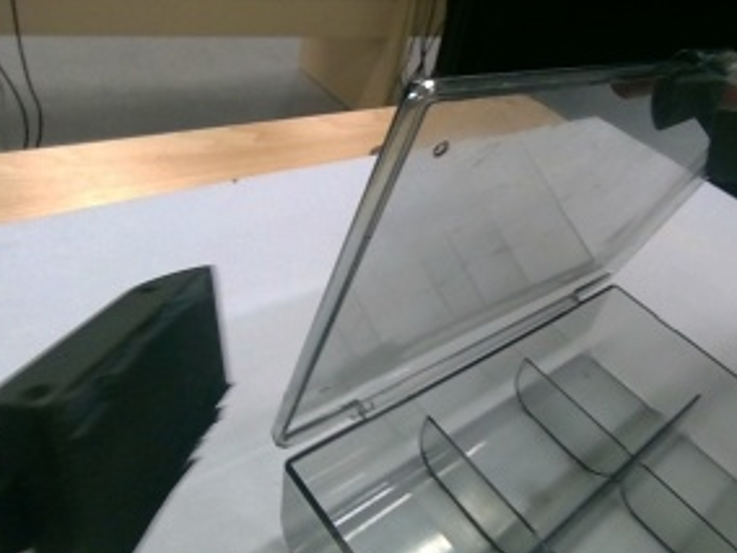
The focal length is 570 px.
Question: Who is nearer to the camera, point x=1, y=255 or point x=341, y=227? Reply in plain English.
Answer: Point x=1, y=255 is in front.

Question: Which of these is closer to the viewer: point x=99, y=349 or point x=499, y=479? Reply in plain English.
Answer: Pretty sure it's point x=99, y=349.

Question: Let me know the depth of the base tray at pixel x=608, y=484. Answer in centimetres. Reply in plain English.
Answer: The depth is 19.9 cm.

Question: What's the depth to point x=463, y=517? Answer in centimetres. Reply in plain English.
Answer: The depth is 20.8 cm.

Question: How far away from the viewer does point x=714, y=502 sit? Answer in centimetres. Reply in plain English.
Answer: I'd estimate 22.7 cm.

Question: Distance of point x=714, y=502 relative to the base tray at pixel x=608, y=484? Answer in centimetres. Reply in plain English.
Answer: Somewhere around 7.1 cm.

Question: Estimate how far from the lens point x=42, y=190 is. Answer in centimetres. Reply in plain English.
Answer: The depth is 35.2 cm.

